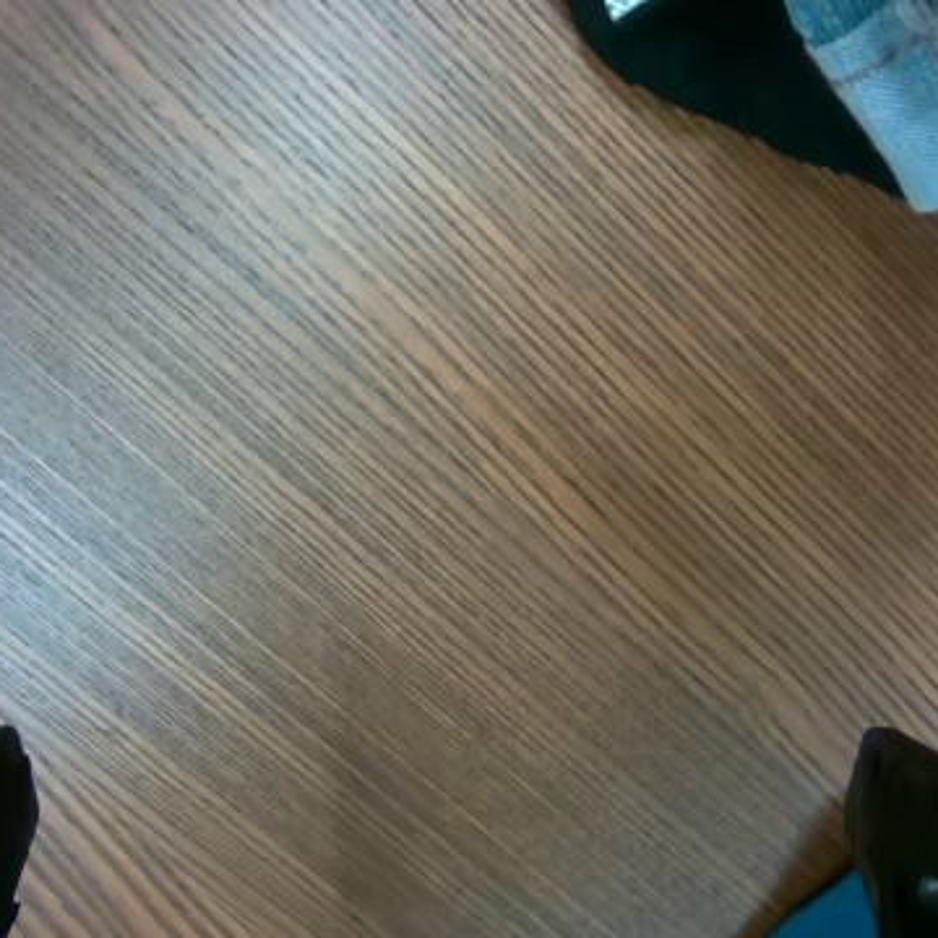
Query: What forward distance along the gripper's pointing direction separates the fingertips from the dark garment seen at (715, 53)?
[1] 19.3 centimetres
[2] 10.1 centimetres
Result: [2] 10.1 centimetres
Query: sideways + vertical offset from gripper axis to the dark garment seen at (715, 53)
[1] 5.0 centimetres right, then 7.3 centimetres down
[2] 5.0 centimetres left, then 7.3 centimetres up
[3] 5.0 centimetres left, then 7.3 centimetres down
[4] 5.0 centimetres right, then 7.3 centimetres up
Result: [4] 5.0 centimetres right, then 7.3 centimetres up
